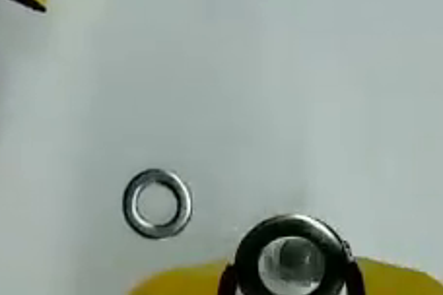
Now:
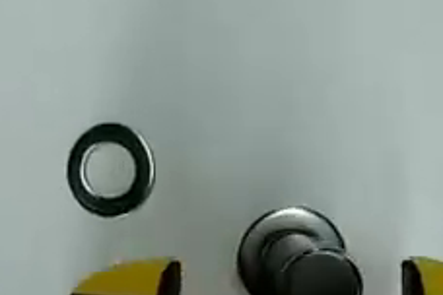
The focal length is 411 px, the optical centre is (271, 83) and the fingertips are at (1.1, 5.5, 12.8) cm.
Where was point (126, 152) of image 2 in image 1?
[169, 190]
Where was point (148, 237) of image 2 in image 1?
[190, 252]
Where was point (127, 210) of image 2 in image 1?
[172, 234]
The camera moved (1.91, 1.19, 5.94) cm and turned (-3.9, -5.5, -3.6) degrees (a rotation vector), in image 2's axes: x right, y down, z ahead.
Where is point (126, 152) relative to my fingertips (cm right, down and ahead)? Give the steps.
Same point in image 1: (169, 190)
Lens distortion: small
Corrected for the turn = (169, 190) rotated by (3.9, 5.5, 3.6) degrees = (206, 154)
Shift in x = 206 − 126 = 80 px
Pixels from centre = 206 − 271 = -65 px
Depth = (focal length × move right − pixels from centre × move ahead) / shift = (411 × 1.91 − (-65) × 5.94) / 80 = (785.01 − (-386.1)) / 80 = 1171.11 / 80 = 14.6 cm
Right of the camera ≈ -5.4 cm
Down from the camera ≈ 2.6 cm
Offset = (right, down, depth) − fingertips = (-5.4, 2.6, 14.6) − (1.1, 5.5, 12.8) = (-6.5, -2.9, 1.8) cm
Is that point where the fingertips would close? no
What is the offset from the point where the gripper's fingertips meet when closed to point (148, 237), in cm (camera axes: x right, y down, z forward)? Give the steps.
Same point in image 1: (190, 252)
Lens distortion: noticeable, but triangulation still works here
Corrected for the turn = (190, 252) rotated by (3.9, 5.5, 3.6) degrees = (223, 214)
Shift in x = 223 − 148 = 75 px
Pixels from centre = 223 − 271 = -48 px
Depth = (focal length × move right − pixels from centre × move ahead) / shift = (411 × 1.91 − (-48) × 5.94) / 75 = (785.01 − (-285.12)) / 75 = 1070.13 / 75 = 14.3 cm
Right of the camera ≈ -4.7 cm
Down from the camera ≈ 5.8 cm
Offset = (right, down, depth) − fingertips = (-4.7, 5.8, 14.3) − (1.1, 5.5, 12.8) = (-5.8, 0.3, 1.5) cm
Is that point where the fingertips would close? no
